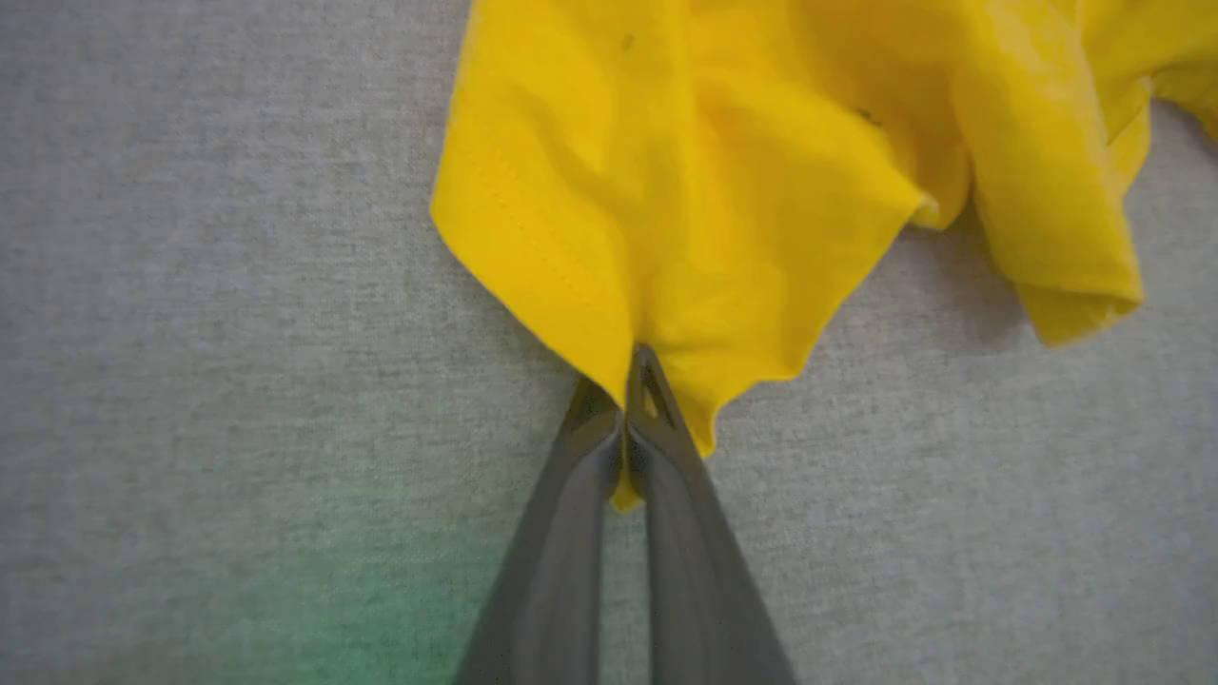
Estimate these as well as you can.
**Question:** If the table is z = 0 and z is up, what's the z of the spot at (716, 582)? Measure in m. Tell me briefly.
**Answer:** Measured up from the table, the spot at (716, 582) is at 0.03 m.

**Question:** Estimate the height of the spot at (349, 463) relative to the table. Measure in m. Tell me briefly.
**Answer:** The spot at (349, 463) is 0.00 m above the table.

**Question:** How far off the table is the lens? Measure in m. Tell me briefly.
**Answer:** The lens's height over the table is 0.09 m.

